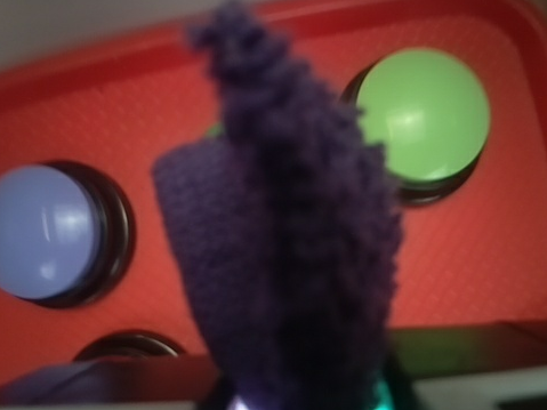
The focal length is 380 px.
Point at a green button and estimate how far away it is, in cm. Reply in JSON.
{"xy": [423, 99], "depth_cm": 18.9}
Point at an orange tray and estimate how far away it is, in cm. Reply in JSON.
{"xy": [512, 248], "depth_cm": 22.3}
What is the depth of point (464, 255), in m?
0.222
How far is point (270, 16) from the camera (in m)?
0.213
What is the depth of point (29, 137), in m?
0.225
